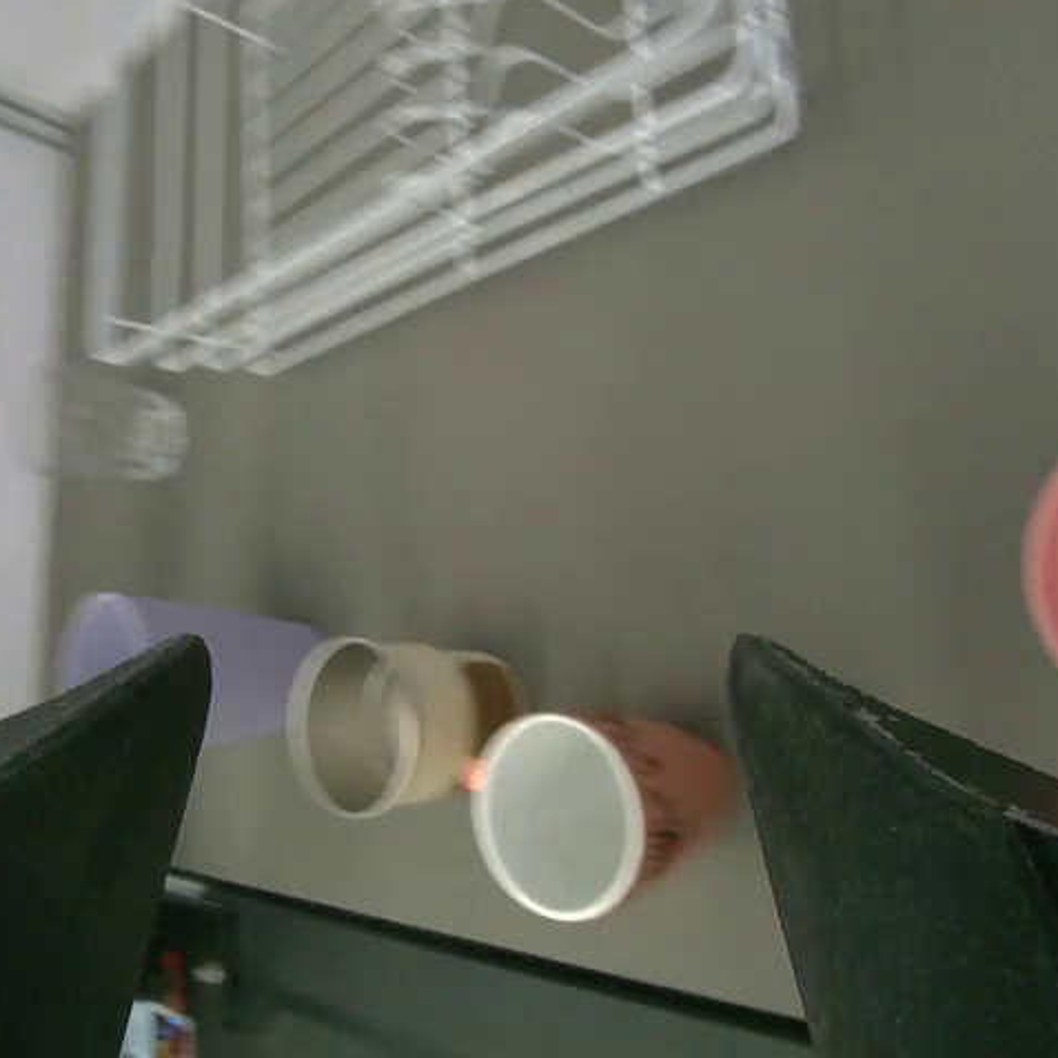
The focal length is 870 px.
In this image, the depth of the lavender tumbler at column 258, row 653 is roughly 471mm.
The estimated width of the cup at column 588, row 804 is 87mm.
Depth comparison of the cup at column 588, row 804 and the rack at column 426, row 138: the farther is the rack.
